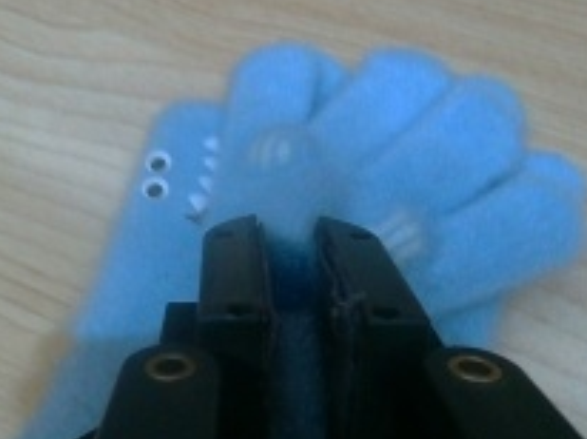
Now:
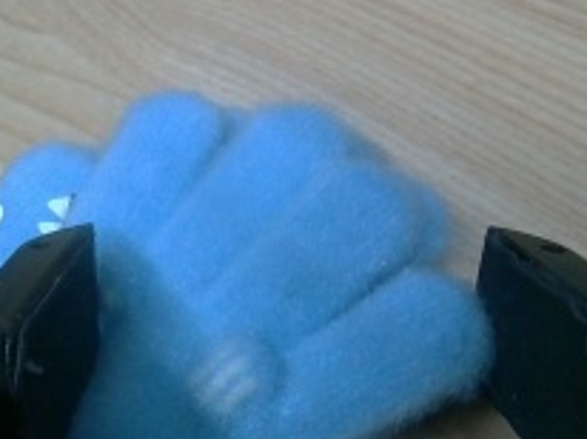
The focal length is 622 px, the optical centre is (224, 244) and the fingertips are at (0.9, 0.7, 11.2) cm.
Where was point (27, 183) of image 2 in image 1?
[179, 132]
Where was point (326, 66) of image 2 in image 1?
[361, 12]
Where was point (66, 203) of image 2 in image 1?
[217, 141]
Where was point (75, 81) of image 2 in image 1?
[147, 64]
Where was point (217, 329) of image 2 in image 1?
[383, 201]
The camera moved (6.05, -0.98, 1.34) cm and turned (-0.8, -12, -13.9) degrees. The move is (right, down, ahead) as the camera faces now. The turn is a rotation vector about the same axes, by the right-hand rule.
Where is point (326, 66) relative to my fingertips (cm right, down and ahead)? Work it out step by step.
Same point in image 1: (361, 12)
Lens distortion: small
Without the rotation = (361, 12) rotated by (0.8, 12, 13.9) degrees = (566, 42)
Disparity in x = 566 - 326 = 240 px
Pixels from centre = 566 - 224 = 342 px
Depth = (focal length * move right - pixels from centre * move ahead) / disparity = (622 * 6.05 - 342 * 1.34) / 240 = (3763.1 - 458.28) / 240 = 3304.82 / 240 = 13.8 cm
Right of the camera = (x - centre x) * depth / focal length = (326 - 224) * 13.8 / 622 = 2.3 cm
Down from the camera = (y - centre y) * depth / focal length = (66 - 244) * 13.8 / 622 = -3.9 cm
From the fingertips = (right, down, depth) - fingertips = (2.3, -3.9, 13.8) - (0.9, 0.7, 11.2) = (1.4, -4.6, 2.6) cm
Is that point where the fingertips would close? no
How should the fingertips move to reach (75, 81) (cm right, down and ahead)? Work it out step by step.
Same point in image 1: (147, 64)
Lens distortion: small
Without the rotation = (147, 64) rotated by (0.8, 12, 13.9) degrees = (323, 56)
Disparity in x = 323 - 75 = 248 px
Pixels from centre = 323 - 224 = 99 px
Depth = (focal length * move right - pixels from centre * move ahead) / disparity = (622 * 6.05 - 99 * 1.34) / 248 = (3763.1 - 132.66) / 248 = 3630.44 / 248 = 14.6 cm
Right of the camera = (x - centre x) * depth / focal length = (75 - 224) * 14.6 / 622 = -3.5 cm
Down from the camera = (y - centre y) * depth / focal length = (81 - 244) * 14.6 / 622 = -3.8 cm
From the fingertips = (right, down, depth) - fingertips = (-3.5, -3.8, 14.6) - (0.9, 0.7, 11.2) = (-4.4, -4.5, 3.4) cm
Is that point where the fingertips would close? no
